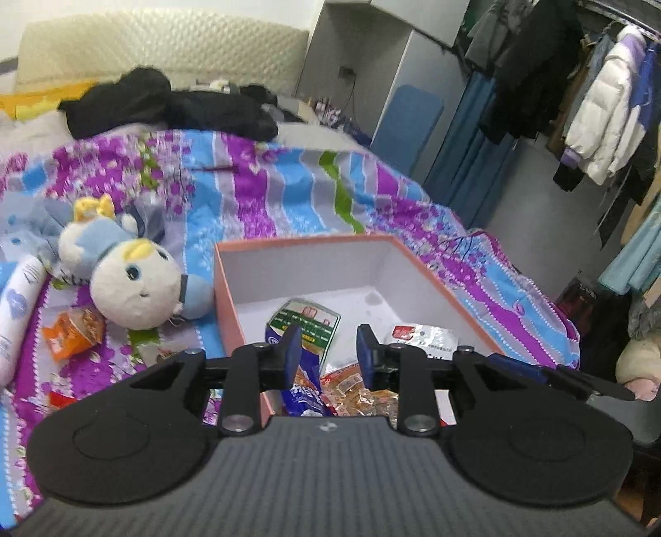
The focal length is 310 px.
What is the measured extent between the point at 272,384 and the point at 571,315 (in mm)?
1740

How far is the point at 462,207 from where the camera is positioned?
2245 mm

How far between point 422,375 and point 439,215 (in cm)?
84.9

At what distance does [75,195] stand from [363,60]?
6.612ft

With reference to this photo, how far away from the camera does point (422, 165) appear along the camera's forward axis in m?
2.295

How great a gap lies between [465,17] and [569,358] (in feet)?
7.058

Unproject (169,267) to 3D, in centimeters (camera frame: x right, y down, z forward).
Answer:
(-20.7, 1.1, 36.2)

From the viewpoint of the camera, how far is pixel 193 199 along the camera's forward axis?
577 mm

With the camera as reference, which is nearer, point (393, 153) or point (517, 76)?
point (517, 76)

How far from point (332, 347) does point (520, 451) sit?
416 mm

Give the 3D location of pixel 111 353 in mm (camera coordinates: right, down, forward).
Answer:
(-284, 123, 316)

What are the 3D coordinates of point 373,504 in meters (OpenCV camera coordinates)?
(0.007, 0.040, 0.038)

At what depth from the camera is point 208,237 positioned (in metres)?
0.536

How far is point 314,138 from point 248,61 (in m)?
1.014

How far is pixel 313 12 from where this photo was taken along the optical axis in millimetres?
1544

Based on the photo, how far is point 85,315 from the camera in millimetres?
296

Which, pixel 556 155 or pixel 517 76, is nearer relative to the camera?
pixel 517 76

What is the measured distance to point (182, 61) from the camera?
1331mm

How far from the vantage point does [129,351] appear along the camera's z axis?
328 millimetres

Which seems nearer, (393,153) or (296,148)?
(296,148)

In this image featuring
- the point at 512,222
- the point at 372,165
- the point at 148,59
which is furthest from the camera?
the point at 512,222

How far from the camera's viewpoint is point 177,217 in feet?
1.817

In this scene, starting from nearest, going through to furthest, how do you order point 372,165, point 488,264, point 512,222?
point 488,264 < point 372,165 < point 512,222
